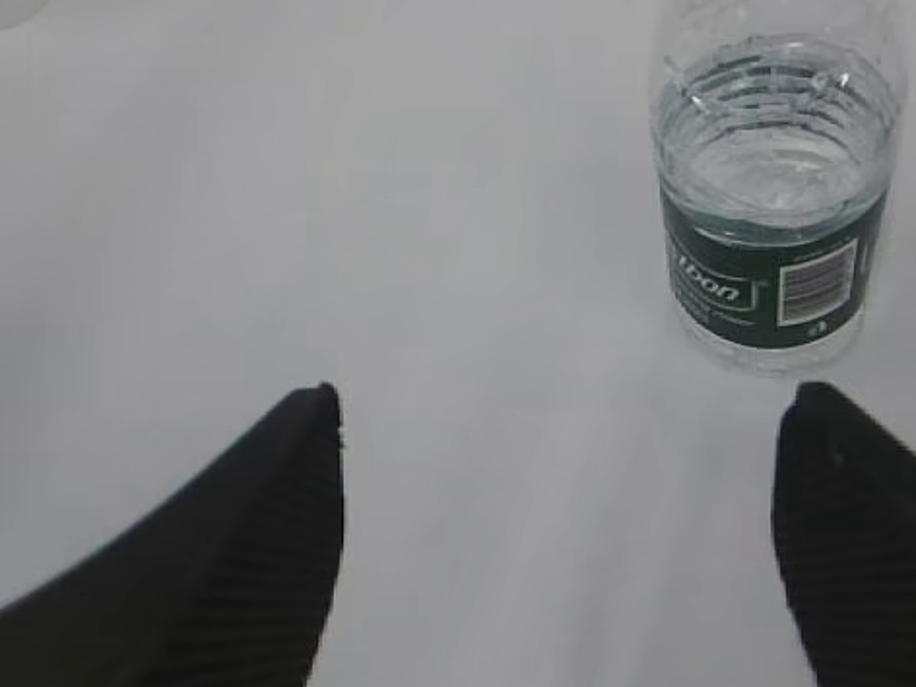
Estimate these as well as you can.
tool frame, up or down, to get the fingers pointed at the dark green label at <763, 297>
In the gripper frame, pointing straight at the dark green label at <763, 297> requires the gripper to move down.

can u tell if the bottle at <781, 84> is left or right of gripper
The bottle at <781, 84> lies to the gripper's right.

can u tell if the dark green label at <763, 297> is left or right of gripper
The dark green label at <763, 297> lies to the gripper's right.

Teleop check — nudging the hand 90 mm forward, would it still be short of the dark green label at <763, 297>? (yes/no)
yes

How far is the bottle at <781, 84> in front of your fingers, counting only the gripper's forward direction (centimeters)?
Along where the gripper points, the separation between its tips and the bottle at <781, 84> is 9.8 cm.

